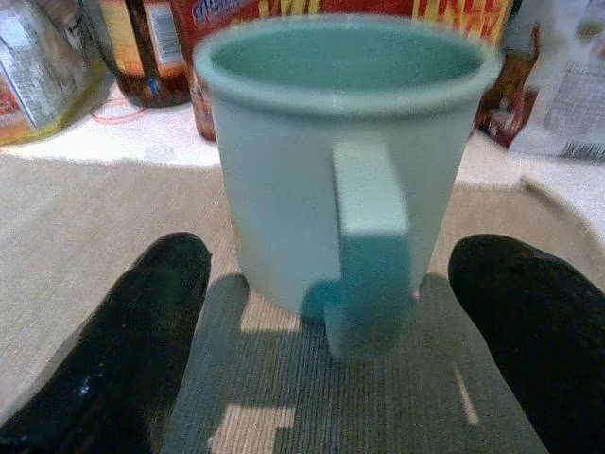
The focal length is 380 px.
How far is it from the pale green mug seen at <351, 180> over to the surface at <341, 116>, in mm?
14 millimetres
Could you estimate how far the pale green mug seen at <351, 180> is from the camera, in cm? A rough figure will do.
7 centimetres
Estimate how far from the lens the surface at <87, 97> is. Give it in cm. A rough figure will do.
27 centimetres
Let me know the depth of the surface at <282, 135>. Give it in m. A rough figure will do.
0.08 metres
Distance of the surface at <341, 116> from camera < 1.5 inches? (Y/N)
N
